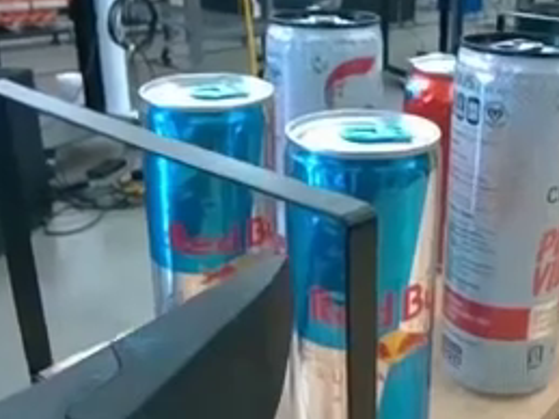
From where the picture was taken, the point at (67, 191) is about 324cm away.
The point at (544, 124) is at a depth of 26cm.
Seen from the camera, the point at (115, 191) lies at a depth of 322cm.
